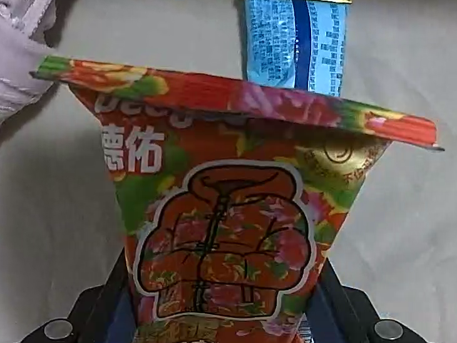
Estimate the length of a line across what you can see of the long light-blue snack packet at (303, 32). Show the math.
Physical span ≈ 3.5 cm
Endpoints: (245, 26), (345, 37)
Apparent span = √((345 − 245)² + (37 − 26)²) = 101 px
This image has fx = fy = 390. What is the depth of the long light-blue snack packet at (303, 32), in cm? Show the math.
Distance = focal length × physical span / apparent span = 390 × 3.5 / 101 = 13.5 cm
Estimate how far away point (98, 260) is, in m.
0.155
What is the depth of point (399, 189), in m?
0.144
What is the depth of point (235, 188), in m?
0.082
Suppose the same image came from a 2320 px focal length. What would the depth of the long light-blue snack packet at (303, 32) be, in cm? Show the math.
Distance = focal length × physical span / apparent span = 2320 × 3.5 / 101 = 80.4 cm
